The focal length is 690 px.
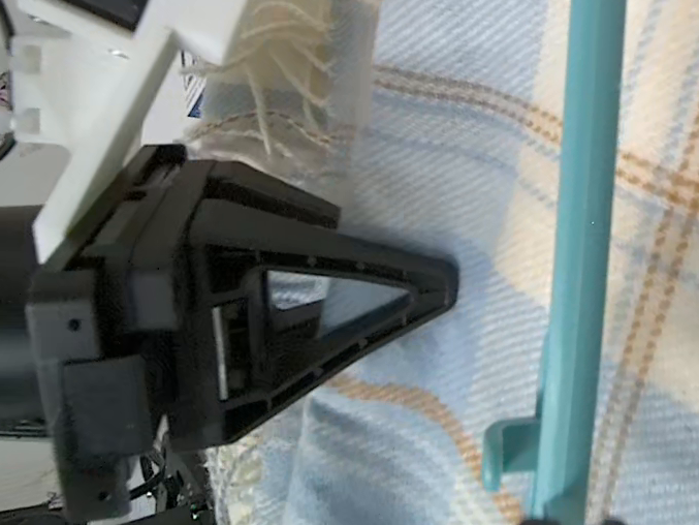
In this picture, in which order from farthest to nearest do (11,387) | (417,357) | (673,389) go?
(417,357) → (11,387) → (673,389)

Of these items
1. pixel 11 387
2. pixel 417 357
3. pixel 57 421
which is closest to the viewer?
pixel 57 421

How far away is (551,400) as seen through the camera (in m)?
0.108

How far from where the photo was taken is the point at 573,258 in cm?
10.5

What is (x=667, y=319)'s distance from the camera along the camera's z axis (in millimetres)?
149

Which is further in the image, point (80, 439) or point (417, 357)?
point (417, 357)

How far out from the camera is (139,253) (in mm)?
193

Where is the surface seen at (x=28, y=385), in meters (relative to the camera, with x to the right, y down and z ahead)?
(-0.077, 0.027, 0.218)

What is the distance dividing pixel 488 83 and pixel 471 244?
1.86 inches

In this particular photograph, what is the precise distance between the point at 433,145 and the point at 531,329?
62 millimetres

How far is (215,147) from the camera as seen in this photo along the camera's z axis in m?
0.341

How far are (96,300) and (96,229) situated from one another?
2.5 cm

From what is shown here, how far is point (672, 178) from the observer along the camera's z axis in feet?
0.464

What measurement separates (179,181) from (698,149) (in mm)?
152

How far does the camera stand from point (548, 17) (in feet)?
0.563

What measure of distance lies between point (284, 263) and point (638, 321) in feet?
0.331

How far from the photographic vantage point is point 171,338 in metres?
0.209

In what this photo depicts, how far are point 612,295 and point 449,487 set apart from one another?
0.322ft

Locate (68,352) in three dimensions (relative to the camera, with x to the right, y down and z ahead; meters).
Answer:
(-0.060, 0.018, 0.191)

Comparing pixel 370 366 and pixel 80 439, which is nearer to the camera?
pixel 80 439

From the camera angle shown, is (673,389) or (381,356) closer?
(673,389)

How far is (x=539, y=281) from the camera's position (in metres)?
0.190

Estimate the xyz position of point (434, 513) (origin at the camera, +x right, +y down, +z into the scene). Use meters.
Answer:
(0.031, 0.075, 0.241)
